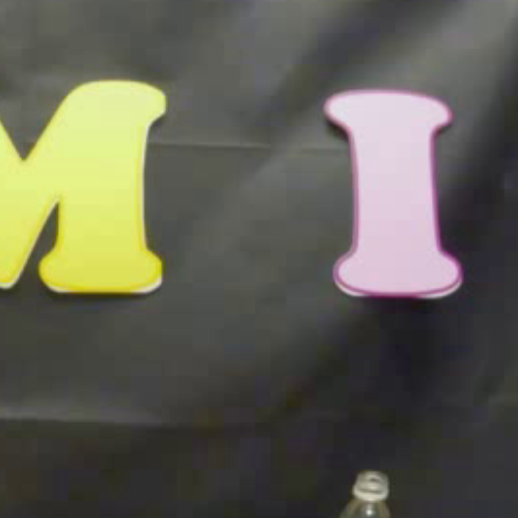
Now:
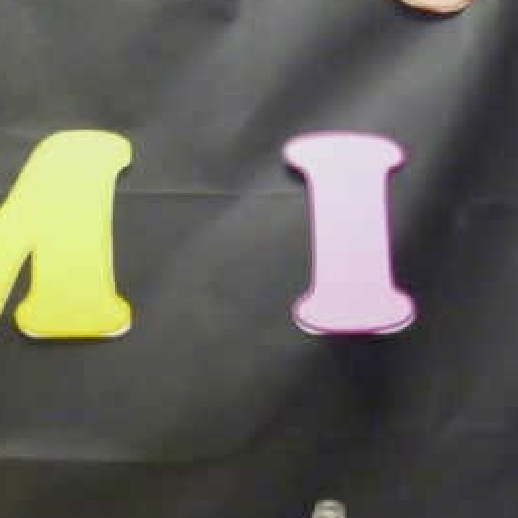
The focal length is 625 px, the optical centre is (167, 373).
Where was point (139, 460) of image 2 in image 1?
[166, 426]
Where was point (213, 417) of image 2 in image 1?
[246, 382]
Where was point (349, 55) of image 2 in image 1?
[392, 14]
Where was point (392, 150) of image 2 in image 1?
[438, 110]
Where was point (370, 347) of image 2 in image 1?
[414, 313]
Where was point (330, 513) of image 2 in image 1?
[372, 485]
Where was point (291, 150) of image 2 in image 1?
[332, 106]
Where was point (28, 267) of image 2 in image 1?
[54, 219]
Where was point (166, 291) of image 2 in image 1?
[199, 246]
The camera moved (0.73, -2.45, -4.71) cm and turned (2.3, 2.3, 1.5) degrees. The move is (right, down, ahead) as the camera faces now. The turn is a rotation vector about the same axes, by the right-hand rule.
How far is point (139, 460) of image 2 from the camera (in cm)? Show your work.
Match in image 1: (166, 426)
Lens distortion: too large to triangulate
Depth ~ 85.1 cm
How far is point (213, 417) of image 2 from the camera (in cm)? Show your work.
Match in image 1: (246, 382)
Lens distortion: too large to triangulate
Depth ~ 85.3 cm
